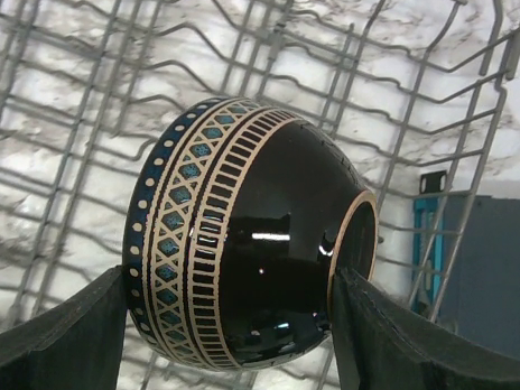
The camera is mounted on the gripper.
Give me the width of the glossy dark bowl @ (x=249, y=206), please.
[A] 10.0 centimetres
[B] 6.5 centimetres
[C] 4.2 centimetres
B
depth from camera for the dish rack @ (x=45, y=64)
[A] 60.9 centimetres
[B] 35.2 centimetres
B
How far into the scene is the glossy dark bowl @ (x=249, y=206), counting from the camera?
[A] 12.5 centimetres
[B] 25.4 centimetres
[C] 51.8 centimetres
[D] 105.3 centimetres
A
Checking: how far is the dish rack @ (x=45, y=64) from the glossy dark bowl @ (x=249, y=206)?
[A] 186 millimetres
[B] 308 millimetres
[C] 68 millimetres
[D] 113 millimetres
B
